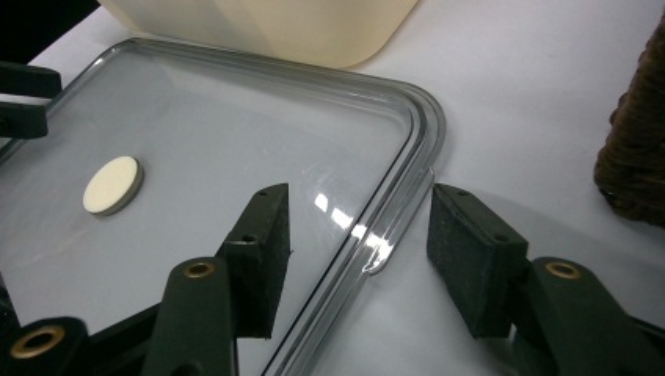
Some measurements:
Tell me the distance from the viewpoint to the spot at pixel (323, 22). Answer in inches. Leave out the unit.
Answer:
5.7
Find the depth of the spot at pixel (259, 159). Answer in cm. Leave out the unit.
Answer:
15.7
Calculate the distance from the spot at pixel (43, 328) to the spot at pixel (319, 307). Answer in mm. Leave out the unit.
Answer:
72
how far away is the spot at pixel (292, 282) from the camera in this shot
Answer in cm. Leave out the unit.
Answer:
11.9
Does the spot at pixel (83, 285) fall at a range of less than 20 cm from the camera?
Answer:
Yes.
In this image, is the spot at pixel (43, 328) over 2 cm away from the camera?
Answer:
Yes.
